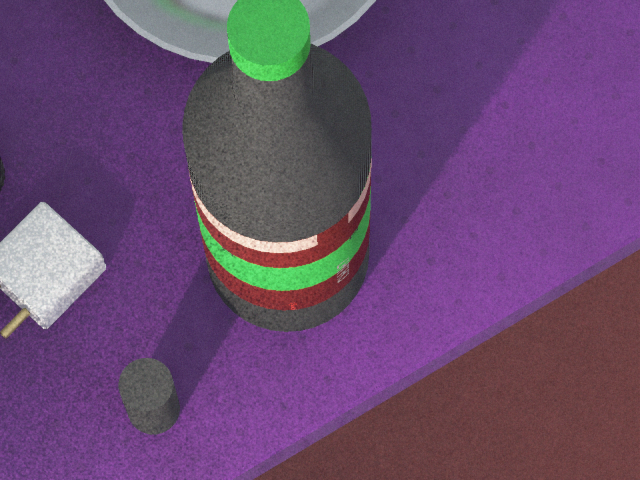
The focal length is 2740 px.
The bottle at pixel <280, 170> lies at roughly 1.07 m from the camera.
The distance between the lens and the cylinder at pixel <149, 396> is 1.21 m.
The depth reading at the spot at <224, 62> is 1.08 m.
